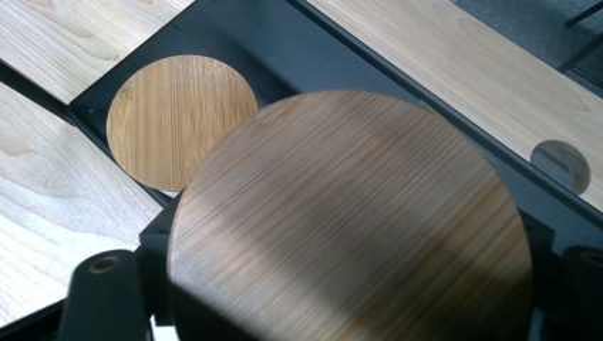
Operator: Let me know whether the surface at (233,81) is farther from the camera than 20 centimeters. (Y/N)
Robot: N
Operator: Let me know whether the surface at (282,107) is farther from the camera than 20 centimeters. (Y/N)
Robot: N
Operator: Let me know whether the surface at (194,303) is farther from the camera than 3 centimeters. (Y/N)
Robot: Y
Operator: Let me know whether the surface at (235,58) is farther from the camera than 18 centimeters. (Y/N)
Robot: Y
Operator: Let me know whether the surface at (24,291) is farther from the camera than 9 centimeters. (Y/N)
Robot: Y
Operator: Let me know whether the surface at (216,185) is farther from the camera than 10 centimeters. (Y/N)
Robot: N
